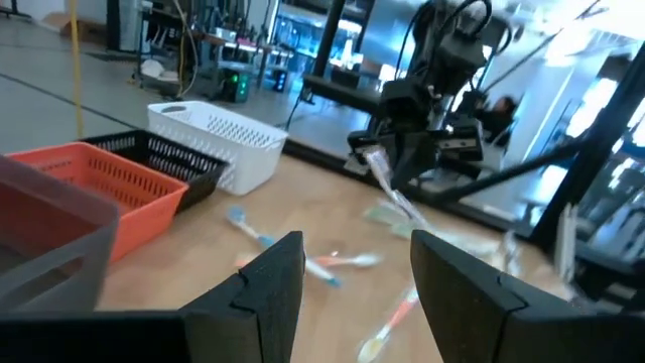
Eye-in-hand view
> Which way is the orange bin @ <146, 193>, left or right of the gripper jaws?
That's left.
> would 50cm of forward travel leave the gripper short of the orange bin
no
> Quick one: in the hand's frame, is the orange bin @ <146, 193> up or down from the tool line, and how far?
You'd move 8.0cm down.
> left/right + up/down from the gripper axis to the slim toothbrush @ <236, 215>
Go 13.0cm to the left and 13.2cm down.
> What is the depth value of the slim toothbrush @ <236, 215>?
I'd say 43.6cm.
